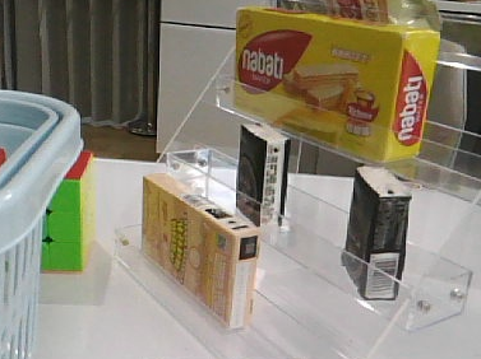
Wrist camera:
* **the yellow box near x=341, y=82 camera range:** 47 centimeters.
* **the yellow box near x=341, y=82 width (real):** 9 centimeters.
